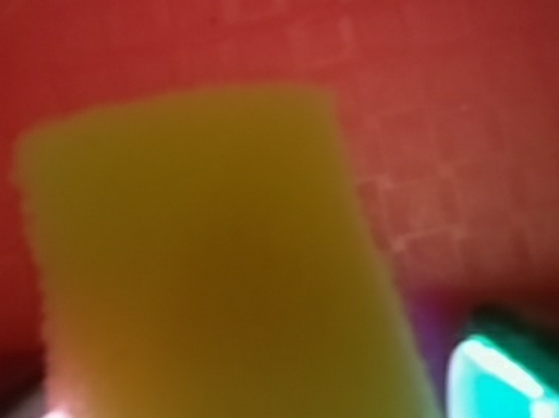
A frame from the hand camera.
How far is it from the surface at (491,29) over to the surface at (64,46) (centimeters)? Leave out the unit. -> 6.6
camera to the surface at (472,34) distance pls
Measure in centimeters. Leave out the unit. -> 7.5
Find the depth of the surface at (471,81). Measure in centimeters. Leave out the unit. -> 7.5
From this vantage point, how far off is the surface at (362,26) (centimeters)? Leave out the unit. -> 7.6
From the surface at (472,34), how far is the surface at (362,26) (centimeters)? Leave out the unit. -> 1.7
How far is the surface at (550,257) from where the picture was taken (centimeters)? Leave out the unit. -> 7.3
